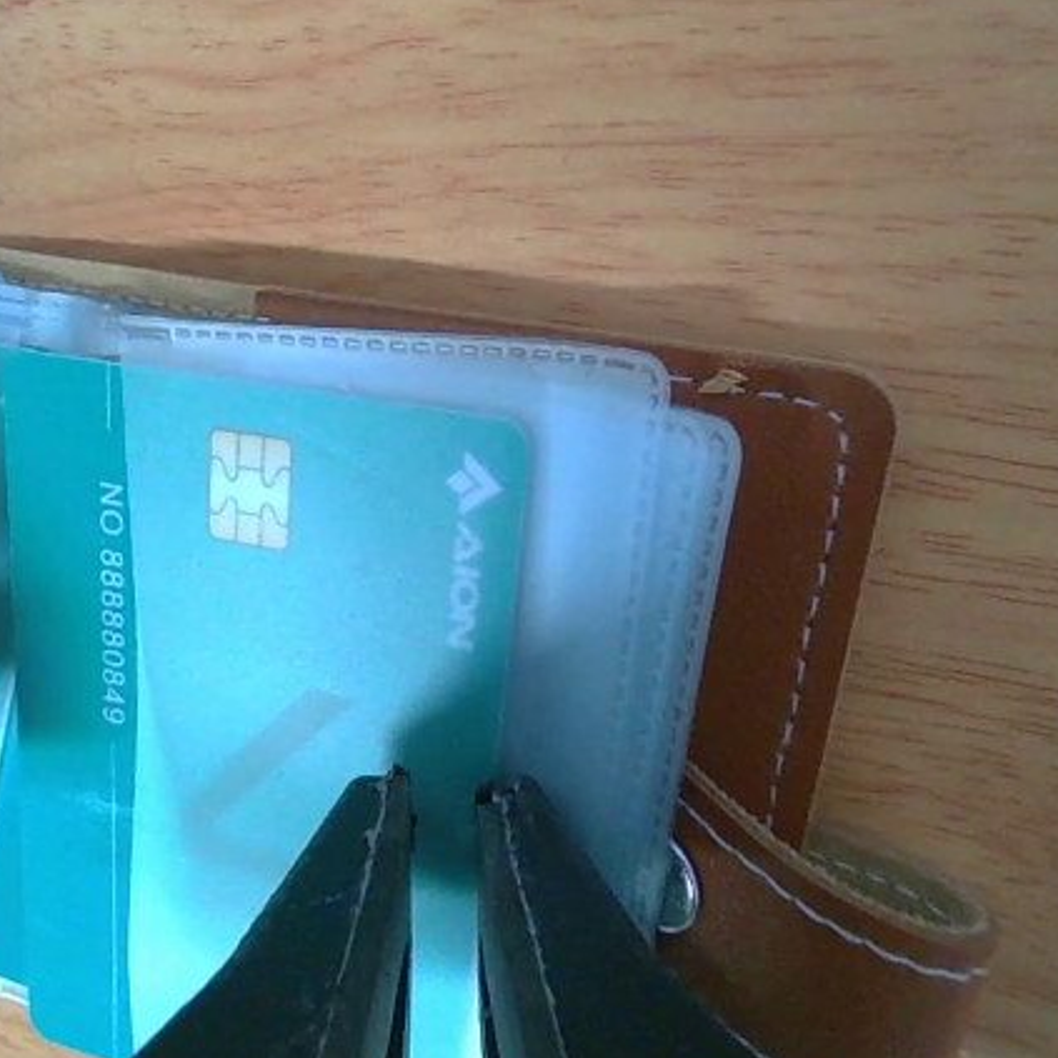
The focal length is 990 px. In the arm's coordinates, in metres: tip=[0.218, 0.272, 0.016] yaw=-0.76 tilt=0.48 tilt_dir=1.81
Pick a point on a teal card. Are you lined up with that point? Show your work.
Teal card: at (263, 601)
Where the gripper would land: (444, 829)
Offset right in the image ≈ -0.018 m
Offset up in the image ≈ 0.022 m
Image right, in the arm's axes = (cos(yaw), sin(yaw)) = (cos(-0.76), sin(-0.76)) = (0.725, -0.689)
Image up, in the arm's axes = (-sin(yaw), cos(yaw)) = (0.689, 0.725)
Move = offset right × image right + offset up × image up = -0.018 × (0.725, -0.689) + 0.022 × (0.689, 0.725) = (0.002, 0.028) m
Target = tip + move = (0.218, 0.272) + (0.002, 0.028) = (0.220, 0.300) m
Length of the move = √(0.002² + 0.028²) = 0.028 m
Lined up (within 0.02 m)? 0.028 ≥ 0.02, so no
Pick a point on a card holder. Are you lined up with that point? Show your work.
Card holder: at (841, 956)
Where the gripper would land: (444, 829)
Offset right in the image ≈ 0.036 m
Offset up in the image ≈ -0.002 m
Image right, in the arm's axes = (cos(yaw), sin(yaw)) = (cos(-0.76), sin(-0.76)) = (0.725, -0.689)
Image up, in the arm's axes = (-sin(yaw), cos(yaw)) = (0.689, 0.725)
Move = offset right × image right + offset up × image up = 0.036 × (0.725, -0.689) + (-0.002) × (0.689, 0.725) = (0.025, -0.026) m
Target = tip + move = (0.218, 0.272) + (0.025, -0.026) = (0.243, 0.246) m
Length of the move = √(0.025² + (-0.026)²) = 0.036 m
Lined up (within 0.02 m)? 0.036 ≥ 0.02, so no
